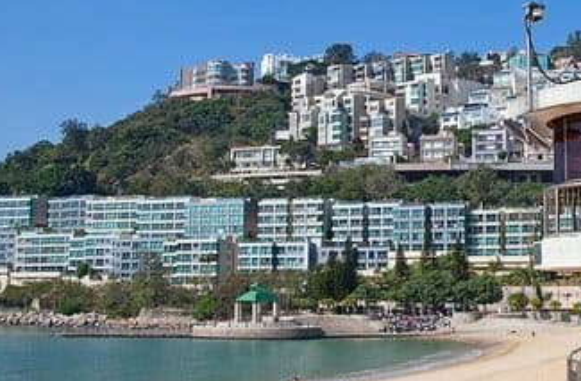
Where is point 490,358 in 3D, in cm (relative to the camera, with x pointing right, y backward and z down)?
(985, -4775, 828)

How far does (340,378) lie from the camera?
42.2m

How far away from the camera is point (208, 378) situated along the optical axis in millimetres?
45654

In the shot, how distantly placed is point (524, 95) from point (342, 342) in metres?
62.8

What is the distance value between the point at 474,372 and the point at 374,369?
952cm

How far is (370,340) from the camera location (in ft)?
255

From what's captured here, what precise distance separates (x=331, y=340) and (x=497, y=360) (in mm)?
35248

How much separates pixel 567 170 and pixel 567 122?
73 cm

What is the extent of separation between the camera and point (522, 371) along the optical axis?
1374 inches

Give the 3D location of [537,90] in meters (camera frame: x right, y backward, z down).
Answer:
(3.68, -14.35, -1.50)

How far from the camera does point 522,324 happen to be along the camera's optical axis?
7870 centimetres

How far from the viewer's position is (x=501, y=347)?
190ft

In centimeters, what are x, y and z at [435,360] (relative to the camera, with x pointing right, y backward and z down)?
(758, -5103, 888)

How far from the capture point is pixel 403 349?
210 ft

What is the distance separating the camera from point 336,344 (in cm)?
7376

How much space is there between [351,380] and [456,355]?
16164mm

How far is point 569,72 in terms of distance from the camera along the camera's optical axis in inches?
628
